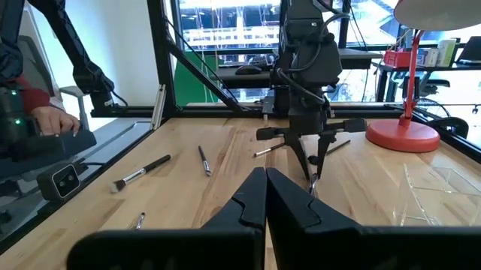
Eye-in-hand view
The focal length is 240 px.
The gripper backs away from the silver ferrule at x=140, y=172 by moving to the right.
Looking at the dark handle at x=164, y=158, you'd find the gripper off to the right in this shot.
